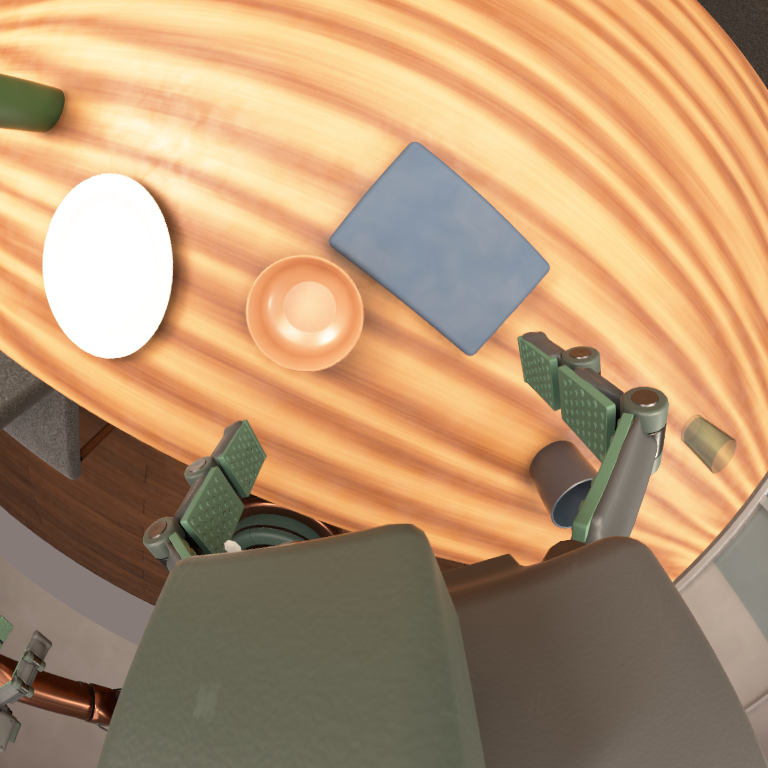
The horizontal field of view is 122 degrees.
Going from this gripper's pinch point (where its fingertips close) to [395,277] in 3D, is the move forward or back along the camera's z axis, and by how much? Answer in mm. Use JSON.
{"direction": "forward", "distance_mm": 176}

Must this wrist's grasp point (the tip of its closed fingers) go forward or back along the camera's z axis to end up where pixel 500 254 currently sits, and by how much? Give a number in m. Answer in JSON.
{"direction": "forward", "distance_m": 0.168}

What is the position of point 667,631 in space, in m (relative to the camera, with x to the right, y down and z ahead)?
(0.033, 0.029, 0.026)

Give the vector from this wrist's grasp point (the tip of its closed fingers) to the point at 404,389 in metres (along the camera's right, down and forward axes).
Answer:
(0.025, -0.001, 0.258)

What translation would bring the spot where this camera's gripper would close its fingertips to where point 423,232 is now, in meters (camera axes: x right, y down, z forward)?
(0.039, -0.157, 0.158)

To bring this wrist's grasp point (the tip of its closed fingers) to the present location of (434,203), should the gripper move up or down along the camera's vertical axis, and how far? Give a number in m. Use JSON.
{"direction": "up", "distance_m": 0.184}

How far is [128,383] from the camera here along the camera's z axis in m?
0.415

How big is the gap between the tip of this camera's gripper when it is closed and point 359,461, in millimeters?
316

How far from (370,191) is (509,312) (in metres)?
0.191

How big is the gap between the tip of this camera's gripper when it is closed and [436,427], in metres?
0.293

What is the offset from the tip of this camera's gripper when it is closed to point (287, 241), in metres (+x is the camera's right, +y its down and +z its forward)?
(-0.103, -0.160, 0.183)

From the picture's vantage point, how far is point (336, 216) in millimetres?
346

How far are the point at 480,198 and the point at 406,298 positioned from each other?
0.423ft

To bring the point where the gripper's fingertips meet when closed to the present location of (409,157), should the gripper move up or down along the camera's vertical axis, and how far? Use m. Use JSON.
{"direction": "up", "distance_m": 0.226}

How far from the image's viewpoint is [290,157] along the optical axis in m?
0.317

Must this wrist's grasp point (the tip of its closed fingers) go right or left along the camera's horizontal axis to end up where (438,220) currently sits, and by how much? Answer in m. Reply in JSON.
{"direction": "right", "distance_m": 0.054}

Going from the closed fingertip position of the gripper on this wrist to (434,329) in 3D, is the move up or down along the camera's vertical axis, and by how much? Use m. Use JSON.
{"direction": "up", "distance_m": 0.070}

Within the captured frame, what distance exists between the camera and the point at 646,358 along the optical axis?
421 millimetres

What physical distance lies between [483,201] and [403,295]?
0.419 ft

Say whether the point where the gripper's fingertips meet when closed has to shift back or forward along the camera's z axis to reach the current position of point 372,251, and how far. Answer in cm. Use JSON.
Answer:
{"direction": "forward", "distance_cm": 16.5}
